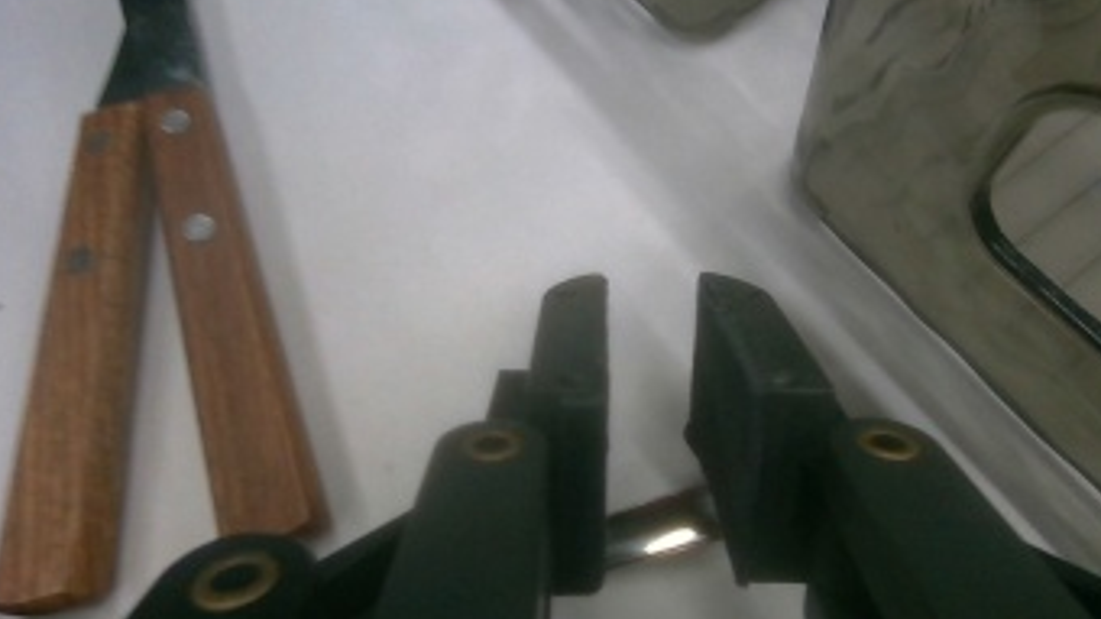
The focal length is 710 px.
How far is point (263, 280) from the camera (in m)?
0.14
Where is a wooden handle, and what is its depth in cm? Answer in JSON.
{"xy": [56, 549], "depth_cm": 11.3}
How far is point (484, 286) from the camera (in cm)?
13.6
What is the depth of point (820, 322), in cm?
12.6
